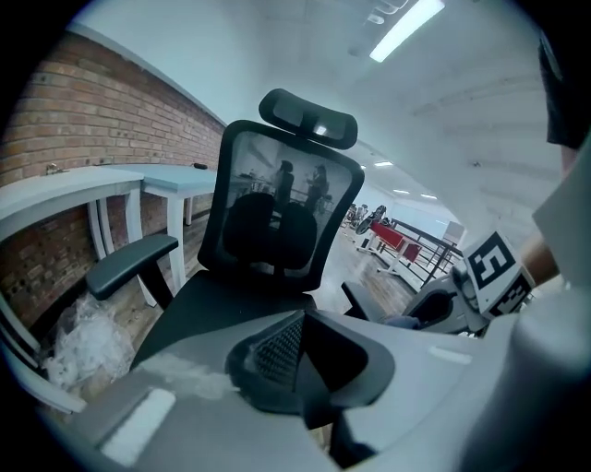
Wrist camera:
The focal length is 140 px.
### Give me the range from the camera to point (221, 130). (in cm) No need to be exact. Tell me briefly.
Somewhere near 153 centimetres.

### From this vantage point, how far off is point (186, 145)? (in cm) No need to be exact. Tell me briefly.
Looks like 107 centimetres.

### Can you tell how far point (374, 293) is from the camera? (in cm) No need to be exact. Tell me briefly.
Its depth is about 159 centimetres.

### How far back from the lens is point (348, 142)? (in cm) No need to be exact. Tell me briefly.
Depth: 43 centimetres.

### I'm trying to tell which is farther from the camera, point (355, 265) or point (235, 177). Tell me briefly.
Farther: point (355, 265)

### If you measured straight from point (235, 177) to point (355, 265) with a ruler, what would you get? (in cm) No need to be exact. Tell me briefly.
216 centimetres or so.

